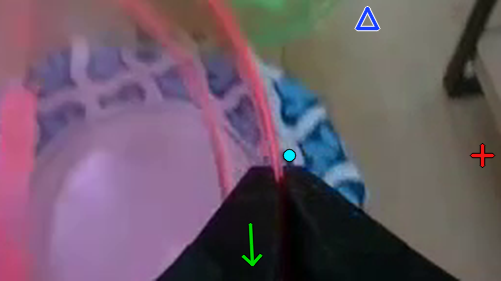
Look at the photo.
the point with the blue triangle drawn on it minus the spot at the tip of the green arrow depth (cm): 26.5
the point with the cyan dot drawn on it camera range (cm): 28.2
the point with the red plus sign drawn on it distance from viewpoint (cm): 30.3
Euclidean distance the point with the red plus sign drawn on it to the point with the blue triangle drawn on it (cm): 9.2
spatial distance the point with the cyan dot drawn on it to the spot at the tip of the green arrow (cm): 21.2
